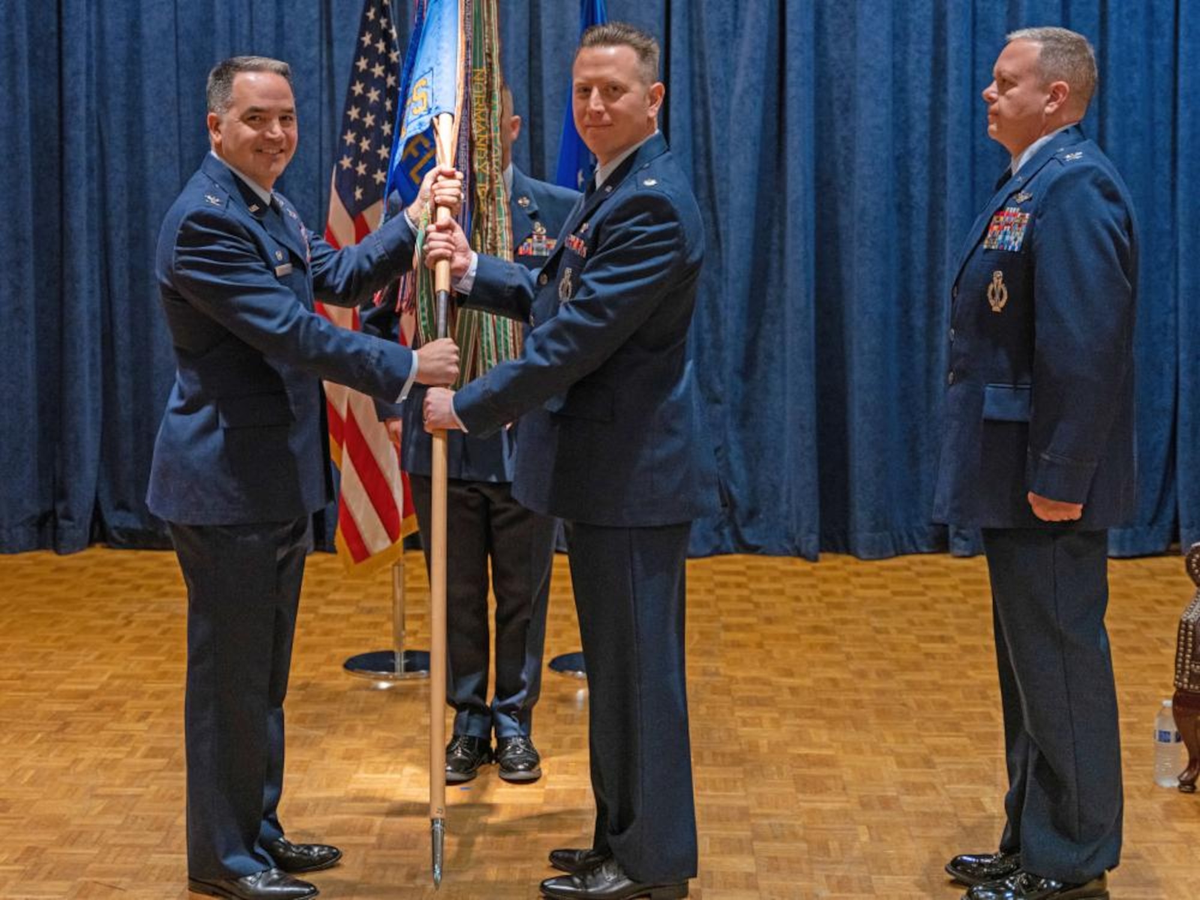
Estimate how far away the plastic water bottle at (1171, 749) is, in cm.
397.5
